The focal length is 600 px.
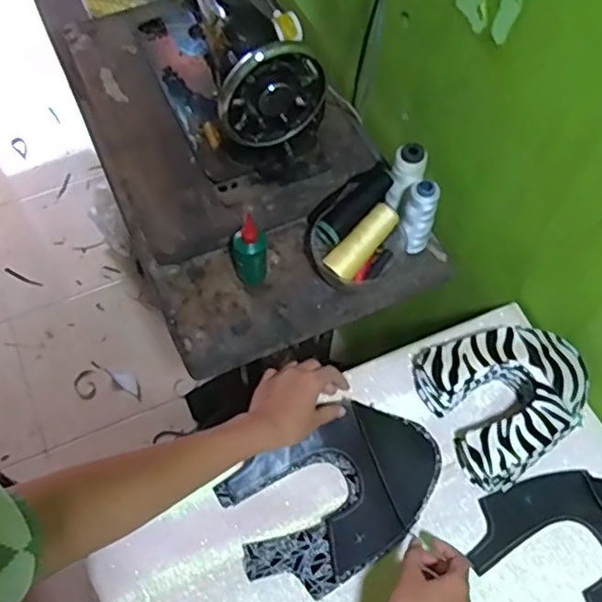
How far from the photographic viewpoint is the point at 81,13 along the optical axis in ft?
3.462

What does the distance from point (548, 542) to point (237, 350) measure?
424mm

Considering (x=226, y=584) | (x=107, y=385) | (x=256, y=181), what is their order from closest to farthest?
(x=226, y=584) < (x=256, y=181) < (x=107, y=385)

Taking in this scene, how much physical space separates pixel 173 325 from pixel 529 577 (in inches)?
20.32

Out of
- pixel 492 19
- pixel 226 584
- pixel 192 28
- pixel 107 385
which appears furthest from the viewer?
pixel 107 385

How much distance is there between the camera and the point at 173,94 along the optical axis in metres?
0.964

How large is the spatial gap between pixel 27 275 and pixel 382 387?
1.309 meters

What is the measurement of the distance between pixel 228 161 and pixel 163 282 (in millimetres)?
213

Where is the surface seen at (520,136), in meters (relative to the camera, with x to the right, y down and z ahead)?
(0.250, -0.186, 0.723)

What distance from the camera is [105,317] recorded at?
162.2 centimetres

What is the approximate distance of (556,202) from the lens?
683mm

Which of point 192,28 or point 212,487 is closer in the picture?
point 212,487

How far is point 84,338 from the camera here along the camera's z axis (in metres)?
1.588

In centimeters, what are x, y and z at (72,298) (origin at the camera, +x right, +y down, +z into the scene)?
(-63.8, -0.4, 165.7)

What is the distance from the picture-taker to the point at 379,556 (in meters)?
0.628

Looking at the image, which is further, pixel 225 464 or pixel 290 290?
pixel 290 290

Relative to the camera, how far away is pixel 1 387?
1.507 m

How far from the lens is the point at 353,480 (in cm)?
66.3

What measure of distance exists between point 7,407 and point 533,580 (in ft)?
4.273

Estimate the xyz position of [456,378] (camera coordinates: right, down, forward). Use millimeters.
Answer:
(177, 90, 695)

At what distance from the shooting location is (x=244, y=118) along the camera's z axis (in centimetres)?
76.1

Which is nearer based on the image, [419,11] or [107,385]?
[419,11]

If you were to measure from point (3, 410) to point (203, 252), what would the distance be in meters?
0.947
